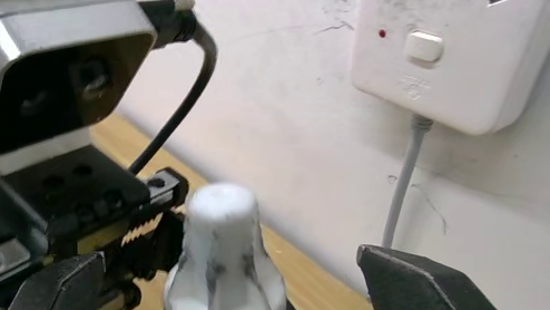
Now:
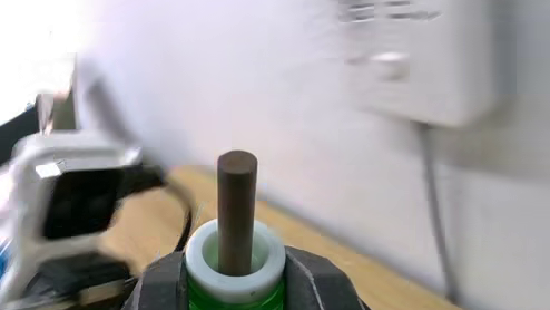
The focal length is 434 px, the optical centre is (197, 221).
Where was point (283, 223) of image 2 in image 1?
hidden
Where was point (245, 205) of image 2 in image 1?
on the gripper
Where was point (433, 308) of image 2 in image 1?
[354, 309]
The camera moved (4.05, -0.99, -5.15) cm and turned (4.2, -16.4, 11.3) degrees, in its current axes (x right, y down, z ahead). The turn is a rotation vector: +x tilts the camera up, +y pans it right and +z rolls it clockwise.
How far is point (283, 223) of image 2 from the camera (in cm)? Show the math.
In image 1: hidden, so can't triangulate
Depth ≈ 48.5 cm
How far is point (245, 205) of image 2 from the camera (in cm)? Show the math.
In image 1: it moves with the camera, so can't triangulate
Depth ≈ 8.1 cm
